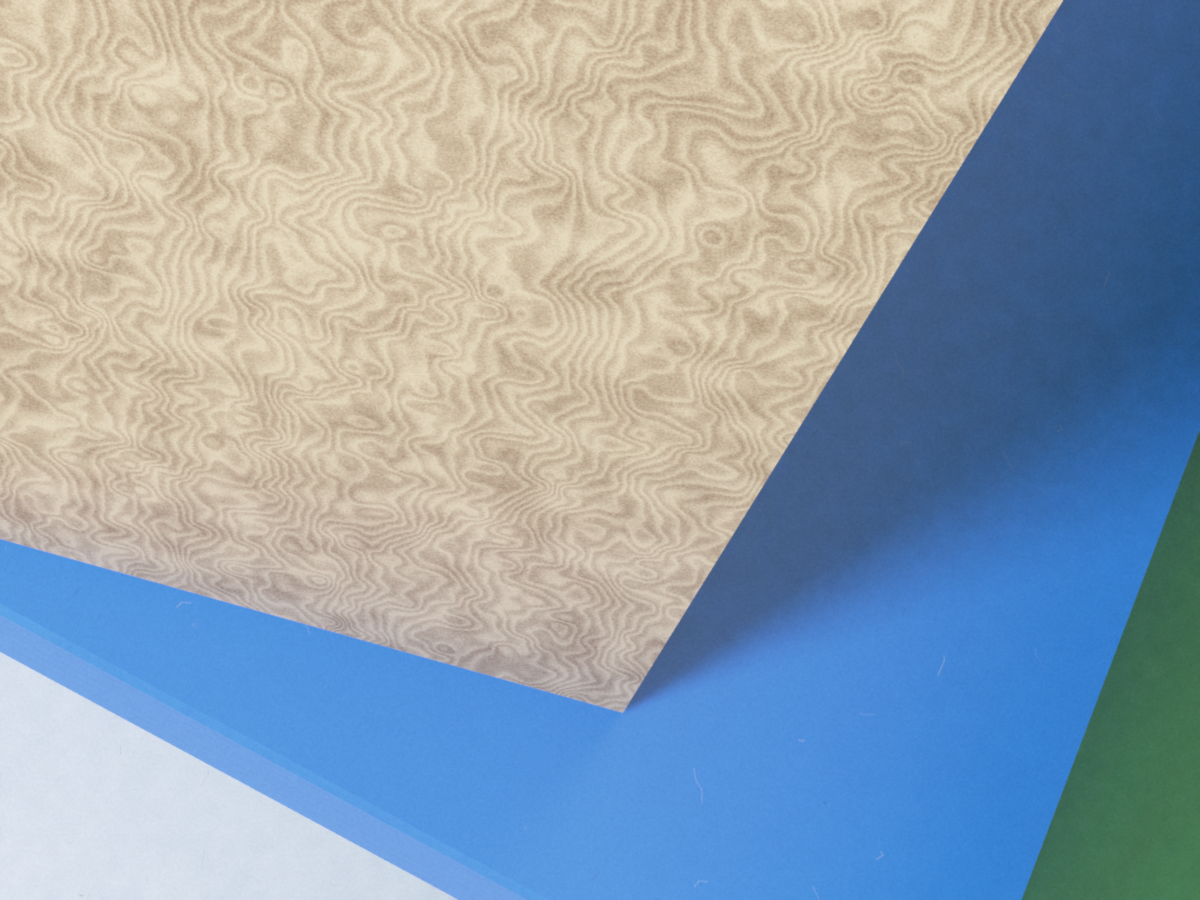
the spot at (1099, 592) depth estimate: 69.9 cm
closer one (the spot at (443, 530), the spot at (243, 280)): The spot at (243, 280)
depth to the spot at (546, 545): 57.2 cm
